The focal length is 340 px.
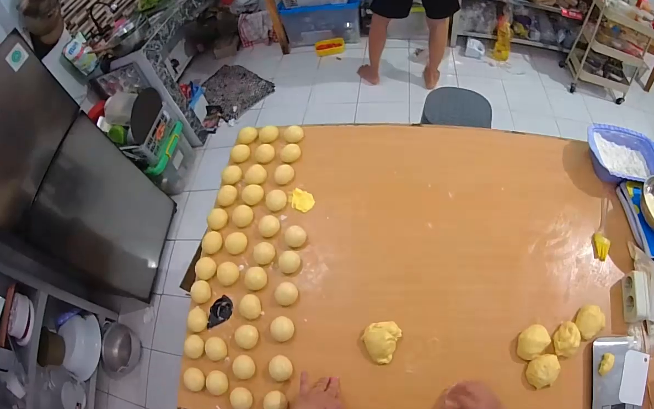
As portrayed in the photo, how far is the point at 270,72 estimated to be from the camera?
228.5cm

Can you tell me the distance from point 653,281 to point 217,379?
3.131 ft

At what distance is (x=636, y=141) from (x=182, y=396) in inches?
51.09

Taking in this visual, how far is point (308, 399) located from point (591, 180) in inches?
31.88

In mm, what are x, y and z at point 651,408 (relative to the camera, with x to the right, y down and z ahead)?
(658, 391, 350)

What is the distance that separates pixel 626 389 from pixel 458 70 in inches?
81.36

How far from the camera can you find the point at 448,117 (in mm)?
1205

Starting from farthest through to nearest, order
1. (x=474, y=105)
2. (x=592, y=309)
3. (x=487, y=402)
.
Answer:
(x=474, y=105) → (x=592, y=309) → (x=487, y=402)

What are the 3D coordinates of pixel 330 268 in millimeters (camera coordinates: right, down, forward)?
(7, 127, 673)

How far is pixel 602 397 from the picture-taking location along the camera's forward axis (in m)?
0.40

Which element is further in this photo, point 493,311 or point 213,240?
point 213,240

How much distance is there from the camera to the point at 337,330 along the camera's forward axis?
602 millimetres

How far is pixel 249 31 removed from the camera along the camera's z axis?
2325 millimetres

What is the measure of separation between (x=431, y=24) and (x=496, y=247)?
1486mm

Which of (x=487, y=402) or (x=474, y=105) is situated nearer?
(x=487, y=402)

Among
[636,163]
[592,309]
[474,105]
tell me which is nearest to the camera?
[592,309]

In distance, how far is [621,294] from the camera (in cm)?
49.8

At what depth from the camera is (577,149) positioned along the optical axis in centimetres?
71.0

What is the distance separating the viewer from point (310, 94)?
6.693 feet

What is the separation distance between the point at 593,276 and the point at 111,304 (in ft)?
6.23

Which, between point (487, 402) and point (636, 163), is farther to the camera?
point (636, 163)

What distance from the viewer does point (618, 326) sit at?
470 mm

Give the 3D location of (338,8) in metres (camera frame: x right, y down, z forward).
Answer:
(0.028, -1.342, 2.036)
